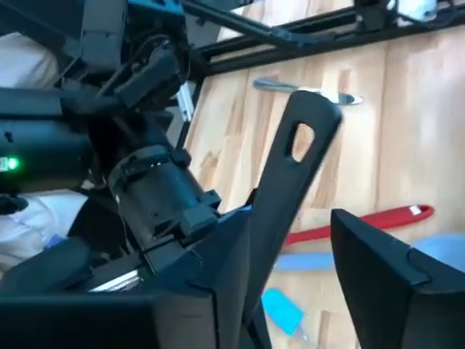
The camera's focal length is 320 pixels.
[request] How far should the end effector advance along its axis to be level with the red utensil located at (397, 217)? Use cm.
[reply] 23.1
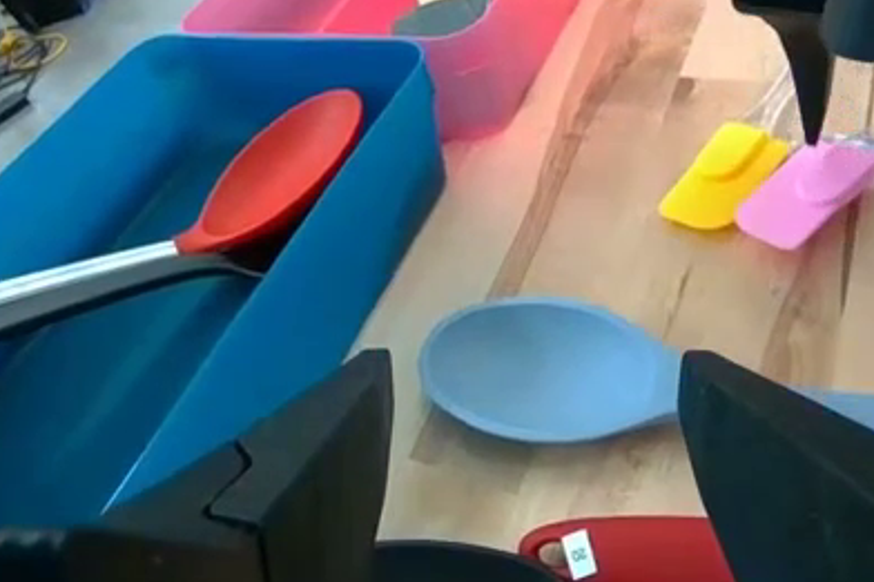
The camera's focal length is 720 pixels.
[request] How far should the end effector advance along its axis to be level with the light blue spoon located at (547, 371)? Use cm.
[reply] 12.8
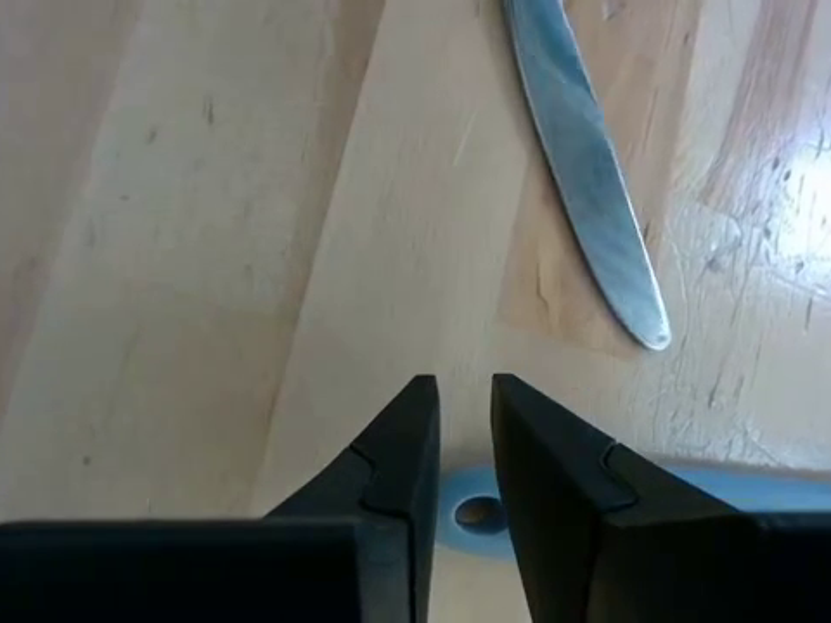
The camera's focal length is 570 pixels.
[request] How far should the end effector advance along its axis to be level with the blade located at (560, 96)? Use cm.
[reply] 5.5
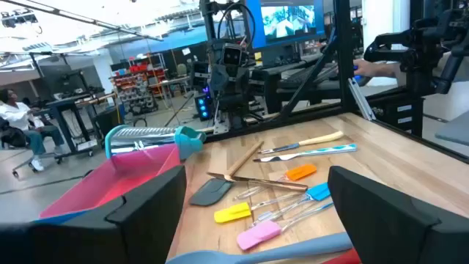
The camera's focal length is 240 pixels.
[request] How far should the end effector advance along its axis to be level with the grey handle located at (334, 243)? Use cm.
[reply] 9.5
